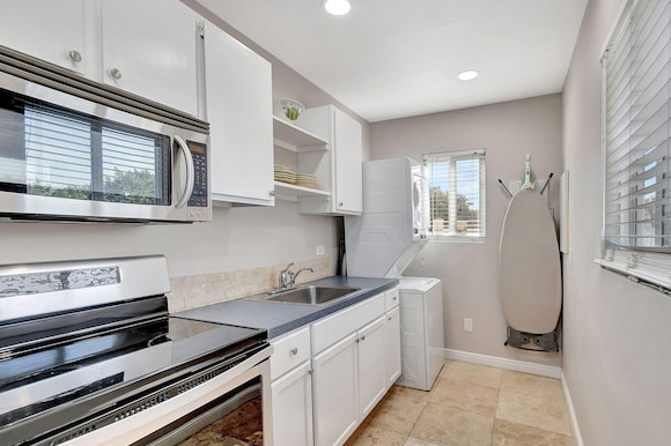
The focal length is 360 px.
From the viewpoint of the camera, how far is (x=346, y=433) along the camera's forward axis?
81.1 inches

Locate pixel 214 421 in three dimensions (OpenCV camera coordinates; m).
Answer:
(-0.39, 0.64, 1.17)

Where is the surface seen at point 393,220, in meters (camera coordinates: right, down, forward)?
(0.49, -0.02, 2.99)

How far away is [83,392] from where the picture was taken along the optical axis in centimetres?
86

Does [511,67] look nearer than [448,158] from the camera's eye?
Yes

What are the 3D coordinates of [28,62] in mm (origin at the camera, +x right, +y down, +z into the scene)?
(-850, -444, 1026)

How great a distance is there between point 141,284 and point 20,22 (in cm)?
95

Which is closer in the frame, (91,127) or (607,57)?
(91,127)

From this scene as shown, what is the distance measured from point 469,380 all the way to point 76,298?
2946 mm

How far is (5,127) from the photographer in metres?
0.98

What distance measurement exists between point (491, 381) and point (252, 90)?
9.71 feet

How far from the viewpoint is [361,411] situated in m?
2.24

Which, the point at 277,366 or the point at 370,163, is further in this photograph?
the point at 370,163

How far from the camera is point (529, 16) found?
1998 millimetres

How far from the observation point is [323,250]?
3.05m

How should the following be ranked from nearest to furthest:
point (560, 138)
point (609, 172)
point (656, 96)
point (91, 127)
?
1. point (656, 96)
2. point (91, 127)
3. point (609, 172)
4. point (560, 138)

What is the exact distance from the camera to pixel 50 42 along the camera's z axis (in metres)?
1.07

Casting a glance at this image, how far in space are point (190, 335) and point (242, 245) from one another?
35.7 inches

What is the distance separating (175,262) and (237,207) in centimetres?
50

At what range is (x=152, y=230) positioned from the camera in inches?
66.0

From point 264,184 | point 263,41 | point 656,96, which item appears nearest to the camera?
point 656,96

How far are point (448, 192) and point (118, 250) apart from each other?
296 centimetres

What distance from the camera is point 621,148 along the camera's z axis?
128cm
